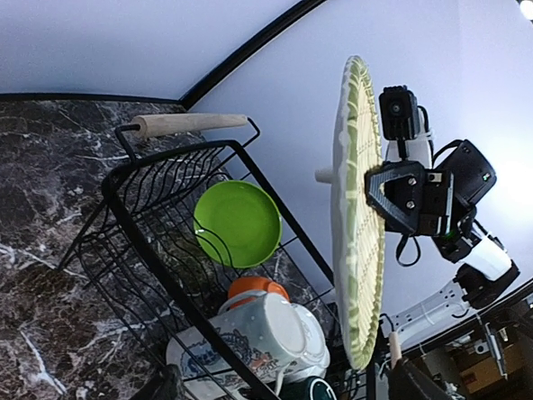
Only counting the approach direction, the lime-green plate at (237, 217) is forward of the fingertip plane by 40.4 cm.
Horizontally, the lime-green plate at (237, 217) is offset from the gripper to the left.
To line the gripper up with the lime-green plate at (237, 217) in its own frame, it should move 7.7 cm left and 12.3 cm down.
